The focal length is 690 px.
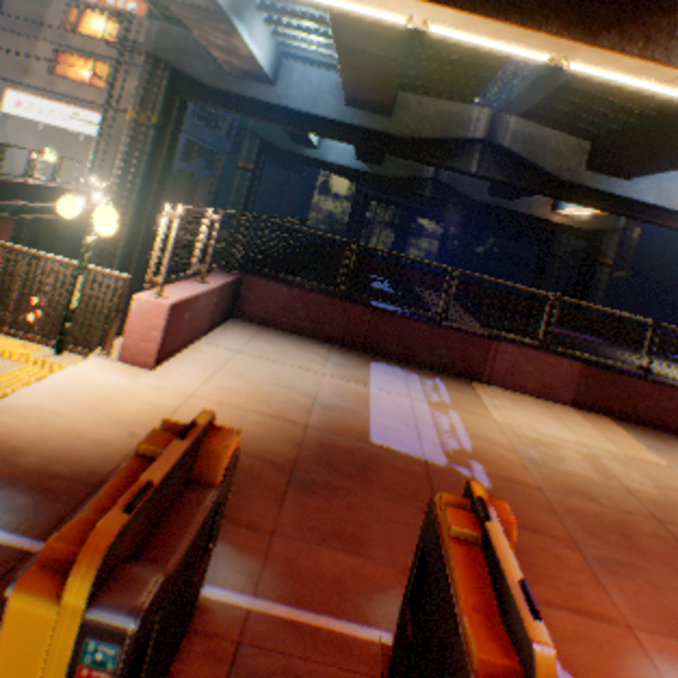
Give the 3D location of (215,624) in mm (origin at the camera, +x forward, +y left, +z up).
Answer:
(4705, 741, -1688)

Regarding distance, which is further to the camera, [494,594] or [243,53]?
[243,53]

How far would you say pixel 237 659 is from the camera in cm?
445

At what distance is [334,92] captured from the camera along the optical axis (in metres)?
29.8

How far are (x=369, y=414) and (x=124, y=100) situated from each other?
38.3 m

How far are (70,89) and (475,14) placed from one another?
38846 millimetres

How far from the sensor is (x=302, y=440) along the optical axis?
27.6 feet

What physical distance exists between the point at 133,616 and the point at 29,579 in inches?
16.0

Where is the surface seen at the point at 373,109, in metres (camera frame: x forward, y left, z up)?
(29.49, -1.56, 10.33)

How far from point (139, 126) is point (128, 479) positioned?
1203 inches

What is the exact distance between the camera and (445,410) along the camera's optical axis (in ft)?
38.3

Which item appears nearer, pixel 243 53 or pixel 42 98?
pixel 243 53

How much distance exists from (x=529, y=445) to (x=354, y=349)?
4.93 m

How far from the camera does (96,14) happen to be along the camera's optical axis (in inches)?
1645

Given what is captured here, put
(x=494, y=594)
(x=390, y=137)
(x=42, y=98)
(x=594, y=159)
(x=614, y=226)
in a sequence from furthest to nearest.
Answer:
(x=614, y=226), (x=42, y=98), (x=390, y=137), (x=594, y=159), (x=494, y=594)

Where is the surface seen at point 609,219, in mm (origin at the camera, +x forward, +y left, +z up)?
(55512, -22512, 10108)

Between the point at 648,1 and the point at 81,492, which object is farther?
the point at 648,1

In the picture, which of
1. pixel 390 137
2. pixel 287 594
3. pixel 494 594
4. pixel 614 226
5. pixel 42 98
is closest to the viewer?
pixel 494 594

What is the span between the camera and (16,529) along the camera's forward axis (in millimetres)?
5156

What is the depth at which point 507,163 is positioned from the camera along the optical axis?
103 ft

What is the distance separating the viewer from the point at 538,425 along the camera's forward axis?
12.4 meters

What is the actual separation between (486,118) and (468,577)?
95.5 ft

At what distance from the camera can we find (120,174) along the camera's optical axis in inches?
1228
